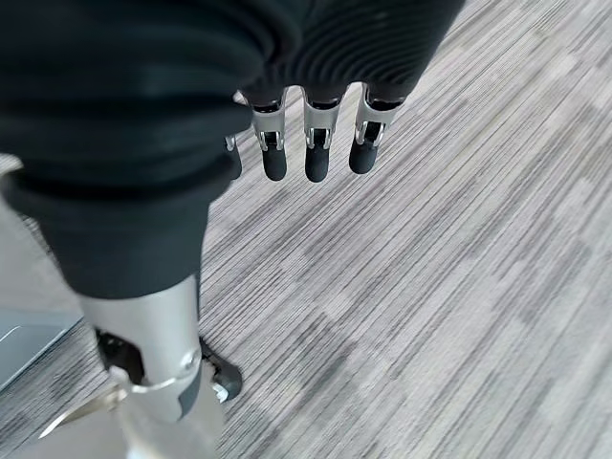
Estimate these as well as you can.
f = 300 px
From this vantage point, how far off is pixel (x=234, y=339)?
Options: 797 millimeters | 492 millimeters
492 millimeters
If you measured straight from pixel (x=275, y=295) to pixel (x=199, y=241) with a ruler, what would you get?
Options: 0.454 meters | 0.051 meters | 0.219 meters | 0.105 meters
0.454 meters
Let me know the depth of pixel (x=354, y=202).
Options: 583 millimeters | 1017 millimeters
583 millimeters
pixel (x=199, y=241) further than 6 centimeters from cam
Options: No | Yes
Yes
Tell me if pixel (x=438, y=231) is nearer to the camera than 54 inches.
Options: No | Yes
Yes
